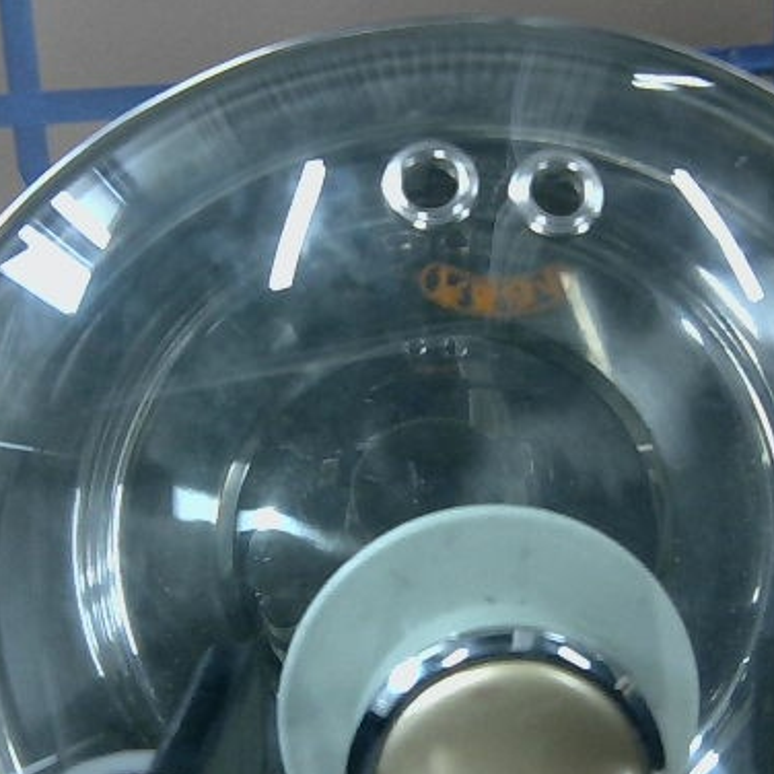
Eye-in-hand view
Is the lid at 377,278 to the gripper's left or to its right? It's left for the lid at 377,278.
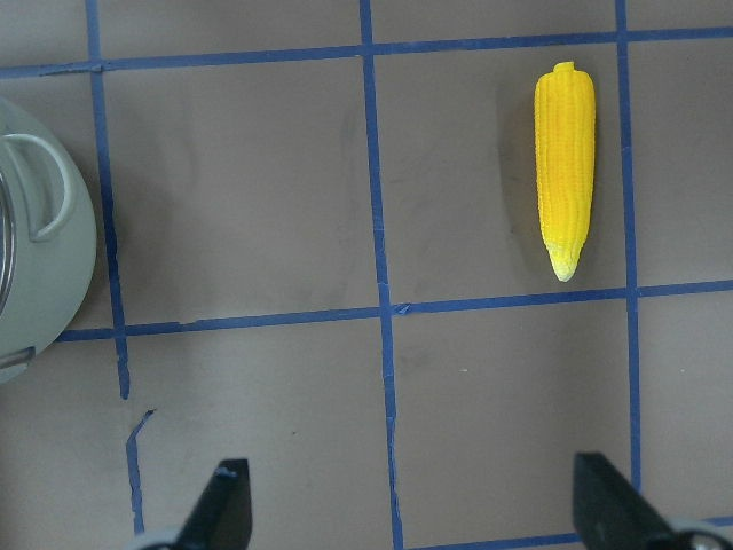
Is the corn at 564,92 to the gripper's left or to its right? It's right for the corn at 564,92.
